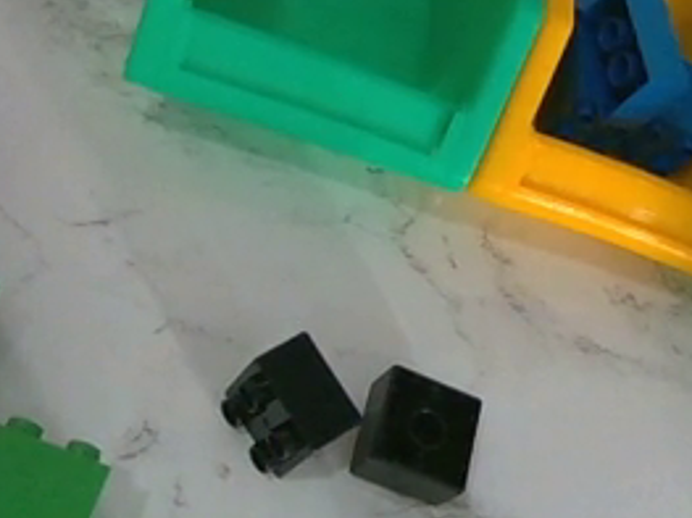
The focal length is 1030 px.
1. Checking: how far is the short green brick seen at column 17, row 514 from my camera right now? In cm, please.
25.6 cm.
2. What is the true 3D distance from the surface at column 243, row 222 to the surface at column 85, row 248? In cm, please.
5.3 cm.
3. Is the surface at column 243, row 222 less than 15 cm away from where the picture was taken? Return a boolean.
False
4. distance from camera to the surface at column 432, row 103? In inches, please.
13.5 in.
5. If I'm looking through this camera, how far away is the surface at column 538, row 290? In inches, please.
15.2 in.
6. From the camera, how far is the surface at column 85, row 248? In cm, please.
32.5 cm.
